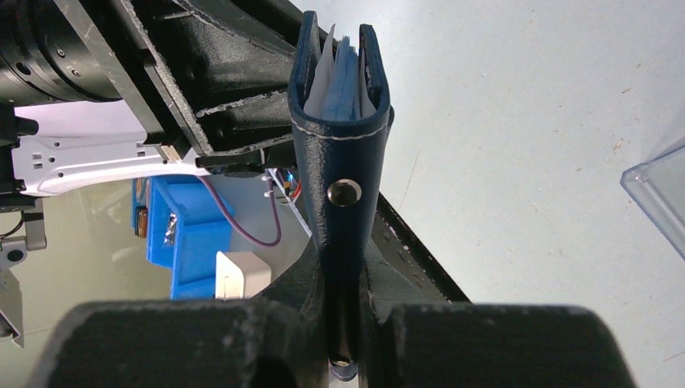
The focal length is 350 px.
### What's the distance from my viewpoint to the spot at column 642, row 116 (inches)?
The camera is 9.6 inches from the spot at column 642, row 116.

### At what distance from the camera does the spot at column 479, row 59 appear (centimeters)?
Roughly 32.3 centimeters.

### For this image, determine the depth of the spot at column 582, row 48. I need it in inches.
Around 10.4 inches.

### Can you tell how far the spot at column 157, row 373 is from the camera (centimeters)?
That's 3.0 centimeters.

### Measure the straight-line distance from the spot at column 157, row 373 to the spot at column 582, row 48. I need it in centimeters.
Just about 33.4 centimeters.

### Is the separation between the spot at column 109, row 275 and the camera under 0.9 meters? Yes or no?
No.

